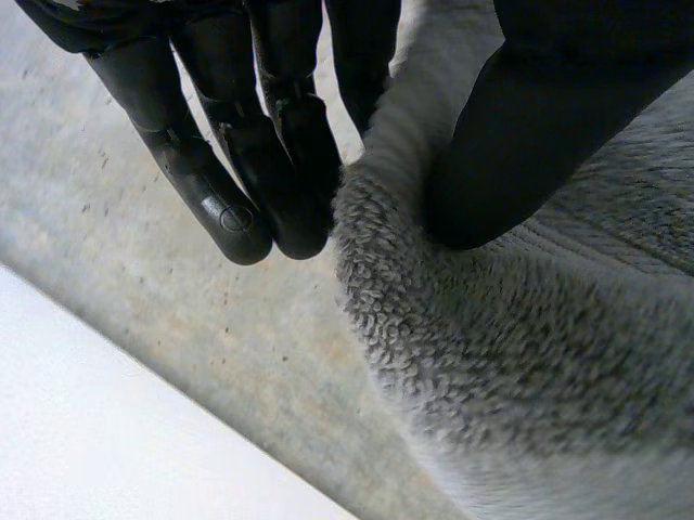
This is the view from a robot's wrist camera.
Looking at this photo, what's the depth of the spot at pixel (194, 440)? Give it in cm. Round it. roughly 63 cm
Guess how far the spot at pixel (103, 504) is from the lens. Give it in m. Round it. roughly 0.59 m
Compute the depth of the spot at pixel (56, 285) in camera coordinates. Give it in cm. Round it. roughly 69 cm
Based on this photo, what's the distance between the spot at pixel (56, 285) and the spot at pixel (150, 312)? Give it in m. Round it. roughly 0.18 m
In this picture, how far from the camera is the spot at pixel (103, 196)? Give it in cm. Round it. roughly 65 cm
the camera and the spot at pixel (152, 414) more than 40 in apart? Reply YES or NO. NO
